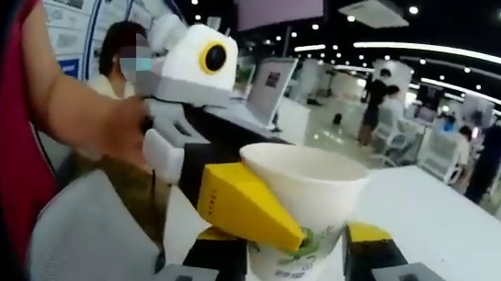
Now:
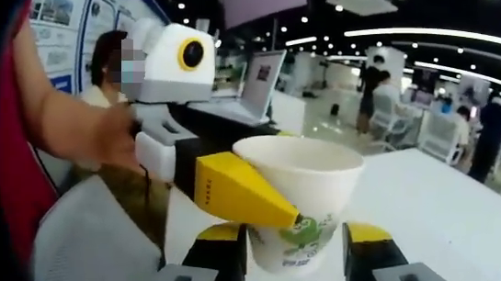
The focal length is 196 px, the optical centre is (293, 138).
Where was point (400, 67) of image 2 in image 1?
[406, 82]
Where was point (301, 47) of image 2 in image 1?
[309, 54]
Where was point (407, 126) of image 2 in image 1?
[408, 142]
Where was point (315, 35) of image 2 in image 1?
[325, 43]
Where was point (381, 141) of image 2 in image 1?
[381, 155]
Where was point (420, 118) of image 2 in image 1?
[422, 135]
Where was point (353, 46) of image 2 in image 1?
[361, 57]
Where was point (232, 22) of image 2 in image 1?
[245, 24]
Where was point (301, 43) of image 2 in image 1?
[310, 50]
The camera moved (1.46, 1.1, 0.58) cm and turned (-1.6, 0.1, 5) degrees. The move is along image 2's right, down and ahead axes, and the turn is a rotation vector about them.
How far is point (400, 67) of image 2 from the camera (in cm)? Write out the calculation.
In image 1: (406, 82)
Lens distortion: too large to triangulate
Depth ≈ 418.5 cm
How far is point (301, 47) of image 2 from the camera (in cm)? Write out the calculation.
In image 1: (309, 54)
Lens distortion: too large to triangulate
Depth ≈ 498.6 cm
